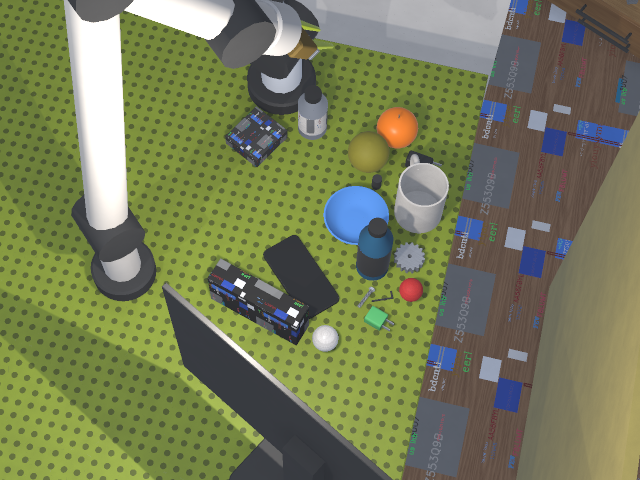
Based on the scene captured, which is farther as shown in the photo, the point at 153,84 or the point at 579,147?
the point at 579,147

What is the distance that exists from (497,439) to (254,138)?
110.0cm

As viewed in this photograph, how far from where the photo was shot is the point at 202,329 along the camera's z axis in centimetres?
150.4

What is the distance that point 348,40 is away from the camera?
2391 mm

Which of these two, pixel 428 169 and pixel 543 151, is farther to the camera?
pixel 543 151

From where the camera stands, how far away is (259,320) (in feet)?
6.236

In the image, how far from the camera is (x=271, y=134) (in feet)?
6.706

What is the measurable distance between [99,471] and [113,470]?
0.022m

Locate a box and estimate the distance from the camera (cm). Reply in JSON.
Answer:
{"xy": [256, 136], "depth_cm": 204.2}

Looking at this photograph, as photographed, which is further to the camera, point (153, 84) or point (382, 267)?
point (153, 84)

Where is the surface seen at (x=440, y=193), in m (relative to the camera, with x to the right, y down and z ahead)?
(0.206, -0.080, 1.986)

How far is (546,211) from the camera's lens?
9.851 ft

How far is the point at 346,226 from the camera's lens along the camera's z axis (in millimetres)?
1997

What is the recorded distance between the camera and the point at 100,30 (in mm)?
1333

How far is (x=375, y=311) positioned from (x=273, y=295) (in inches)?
7.12

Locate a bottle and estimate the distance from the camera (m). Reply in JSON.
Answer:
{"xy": [374, 250], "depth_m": 1.857}

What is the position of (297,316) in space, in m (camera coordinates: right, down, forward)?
(-0.036, 0.121, 1.835)

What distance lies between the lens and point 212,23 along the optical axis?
1.406m

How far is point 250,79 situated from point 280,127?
110mm
